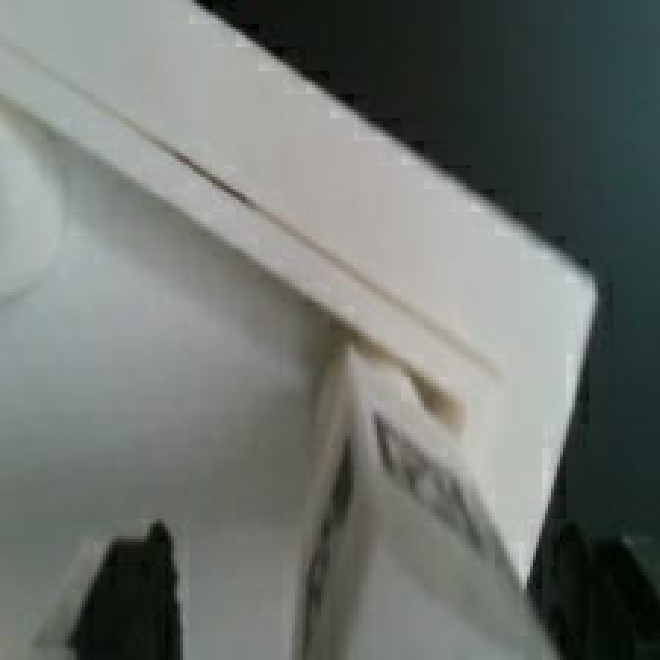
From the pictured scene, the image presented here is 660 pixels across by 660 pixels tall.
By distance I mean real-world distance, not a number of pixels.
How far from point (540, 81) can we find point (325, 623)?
123 millimetres

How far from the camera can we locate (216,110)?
117 millimetres

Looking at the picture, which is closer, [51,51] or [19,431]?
[51,51]

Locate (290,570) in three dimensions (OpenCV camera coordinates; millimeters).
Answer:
(-15, 47, 158)

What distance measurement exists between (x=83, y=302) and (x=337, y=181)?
8.5 cm

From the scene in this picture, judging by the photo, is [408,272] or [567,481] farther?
[567,481]

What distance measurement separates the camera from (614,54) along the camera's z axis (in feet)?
0.49

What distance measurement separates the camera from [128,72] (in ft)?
0.38

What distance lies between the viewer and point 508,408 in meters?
0.13

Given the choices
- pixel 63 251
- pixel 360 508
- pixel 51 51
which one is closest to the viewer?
pixel 360 508

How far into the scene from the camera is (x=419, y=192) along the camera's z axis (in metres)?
0.12

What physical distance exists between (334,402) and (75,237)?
0.278 feet

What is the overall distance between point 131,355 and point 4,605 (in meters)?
0.07

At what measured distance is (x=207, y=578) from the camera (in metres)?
0.16

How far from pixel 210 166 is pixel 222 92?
11mm

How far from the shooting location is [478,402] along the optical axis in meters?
0.13

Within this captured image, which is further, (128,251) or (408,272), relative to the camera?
(128,251)

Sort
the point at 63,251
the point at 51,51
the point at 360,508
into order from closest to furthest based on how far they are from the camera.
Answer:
the point at 360,508 → the point at 51,51 → the point at 63,251

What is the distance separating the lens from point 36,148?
5.26 inches

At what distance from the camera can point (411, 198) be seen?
0.12 m

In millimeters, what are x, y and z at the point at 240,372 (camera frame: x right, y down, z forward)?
(-31, 9, 150)

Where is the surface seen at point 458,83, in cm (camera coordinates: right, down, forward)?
(3.9, -4.3, 14.8)

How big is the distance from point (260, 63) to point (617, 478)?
0.467 feet
